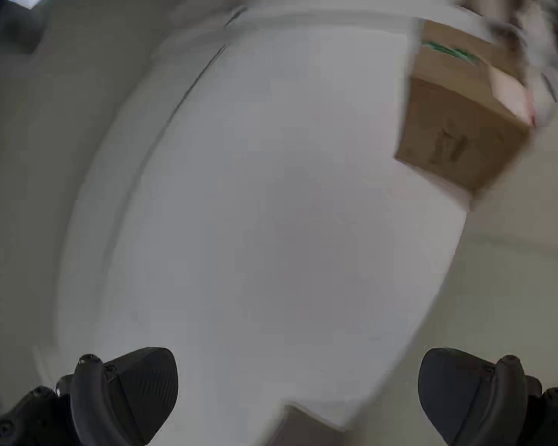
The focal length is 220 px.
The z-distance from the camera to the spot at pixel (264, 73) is 160.0 centimetres.
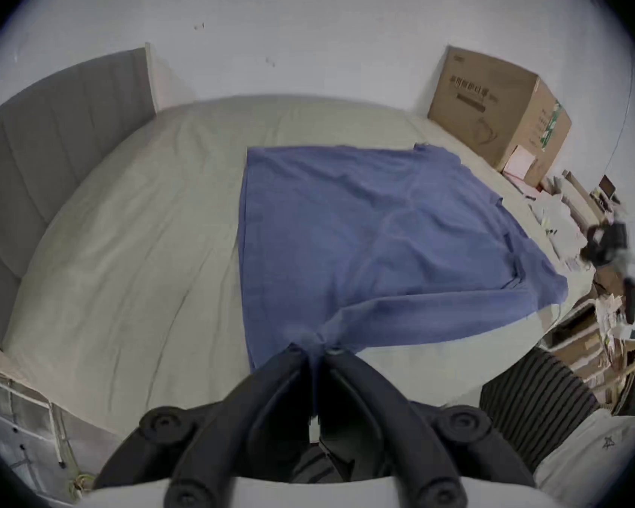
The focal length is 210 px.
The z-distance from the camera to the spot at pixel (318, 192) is 32.7 centimetres.
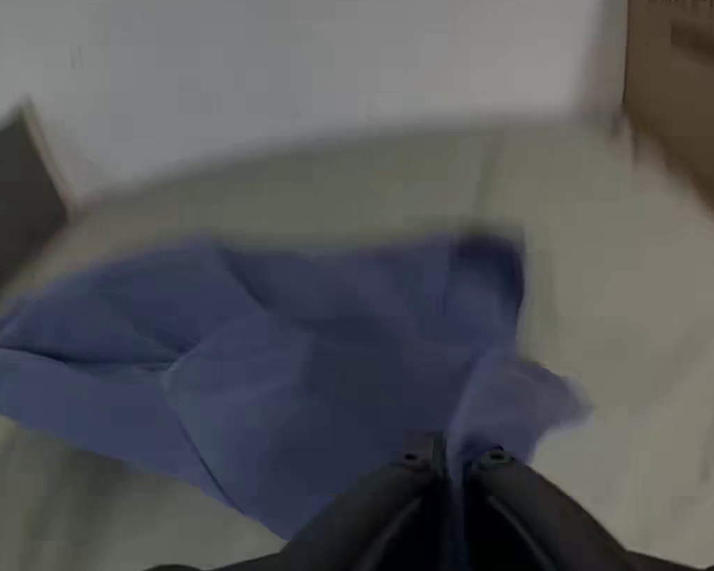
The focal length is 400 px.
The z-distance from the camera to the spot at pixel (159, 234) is 59.1 centimetres.
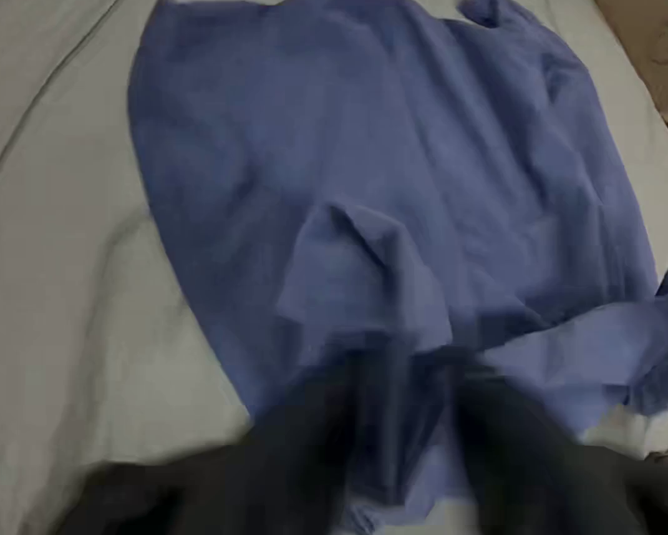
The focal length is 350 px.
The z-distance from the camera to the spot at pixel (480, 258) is 21.7 centimetres.
